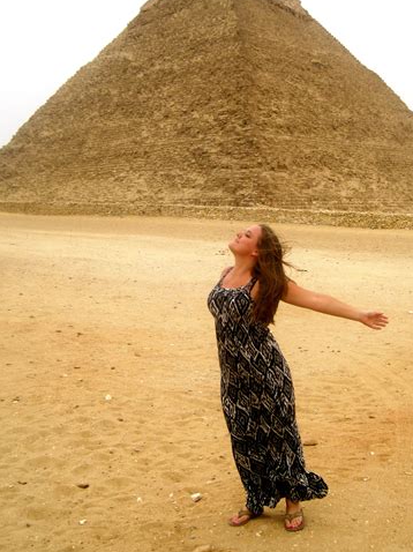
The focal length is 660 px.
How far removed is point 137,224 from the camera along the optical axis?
2276cm

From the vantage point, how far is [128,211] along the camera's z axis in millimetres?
27861

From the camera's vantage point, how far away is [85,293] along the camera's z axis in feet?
24.9

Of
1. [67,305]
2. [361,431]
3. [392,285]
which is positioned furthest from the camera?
[392,285]

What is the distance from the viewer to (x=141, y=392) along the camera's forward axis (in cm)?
431

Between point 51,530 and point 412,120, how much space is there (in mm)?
47107

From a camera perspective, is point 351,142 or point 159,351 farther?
point 351,142

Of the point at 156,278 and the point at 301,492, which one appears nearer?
the point at 301,492

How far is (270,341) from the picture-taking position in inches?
103

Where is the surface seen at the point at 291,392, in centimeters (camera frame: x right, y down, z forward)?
(34, 46, 264)

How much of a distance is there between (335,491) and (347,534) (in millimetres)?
372

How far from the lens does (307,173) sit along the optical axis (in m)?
31.1

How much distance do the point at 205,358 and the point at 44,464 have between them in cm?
198

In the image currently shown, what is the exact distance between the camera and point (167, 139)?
35587mm

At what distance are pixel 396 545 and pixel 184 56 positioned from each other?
4216 cm

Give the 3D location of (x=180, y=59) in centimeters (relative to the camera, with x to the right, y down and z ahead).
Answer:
(-168, -1394, 4167)

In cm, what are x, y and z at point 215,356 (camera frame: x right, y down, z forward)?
(7, 62, 512)

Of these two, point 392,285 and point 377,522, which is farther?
point 392,285

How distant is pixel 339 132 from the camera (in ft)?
122

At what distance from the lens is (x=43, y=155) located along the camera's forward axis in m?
45.1

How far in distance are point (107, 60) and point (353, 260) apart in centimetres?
4098

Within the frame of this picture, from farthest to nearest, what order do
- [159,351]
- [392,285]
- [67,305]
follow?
1. [392,285]
2. [67,305]
3. [159,351]

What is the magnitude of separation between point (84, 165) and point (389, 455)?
1474 inches
